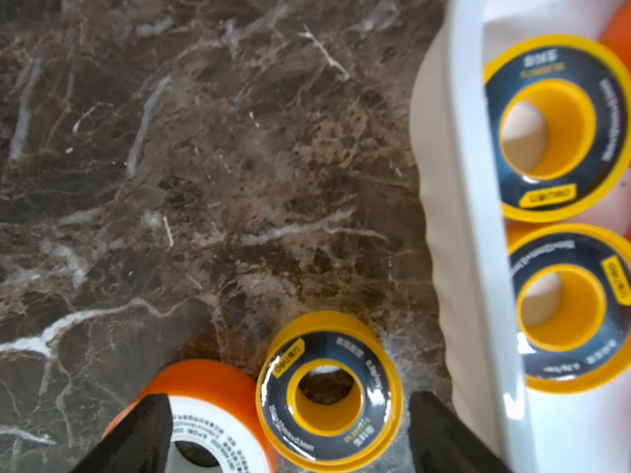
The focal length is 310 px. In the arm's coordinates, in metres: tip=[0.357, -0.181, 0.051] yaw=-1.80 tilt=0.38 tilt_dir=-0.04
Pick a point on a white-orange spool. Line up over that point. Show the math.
White-orange spool: at (213, 434)
Spot straight below the gripper: (292, 367)
Offset right in the image ~ -0.030 m
Offset up in the image ~ -0.025 m
Image right, in the arm's axes = (cos(yaw), sin(yaw)) = (cos(-1.80), sin(-1.80)) = (-0.227, -0.974)
Image up, in the arm's axes = (-sin(yaw), cos(yaw)) = (0.974, -0.227)
Move = offset right * image right + offset up * image up = -0.030 * (-0.227, -0.974) + (-0.025) * (0.974, -0.227) = (-0.018, 0.035) m
Target = tip + move = (0.357, -0.181) + (-0.018, 0.035) = (0.339, -0.146) m
Distance to move = sqrt((-0.018)**2 + 0.035**2) = 0.039 m
Lined up already (within 0.02 m)? 0.039 >= 0.02, so no
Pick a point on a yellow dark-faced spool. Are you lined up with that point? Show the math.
Yellow dark-faced spool: at (329, 389)
Spot straight below the gripper: (292, 367)
Offset right in the image ~ 0.016 m
Offset up in the image ~ -0.019 m
Image right, in the arm's axes = (cos(yaw), sin(yaw)) = (cos(-1.80), sin(-1.80)) = (-0.227, -0.974)
Image up, in the arm's axes = (-sin(yaw), cos(yaw)) = (0.974, -0.227)
Move = offset right * image right + offset up * image up = 0.016 * (-0.227, -0.974) + (-0.019) * (0.974, -0.227) = (-0.022, -0.011) m
Target = tip + move = (0.357, -0.181) + (-0.022, -0.011) = (0.335, -0.192) m
Distance to move = sqrt((-0.022)**2 + (-0.011)**2) = 0.025 m
Lined up (within 0.02 m)? 0.025 >= 0.02, so no
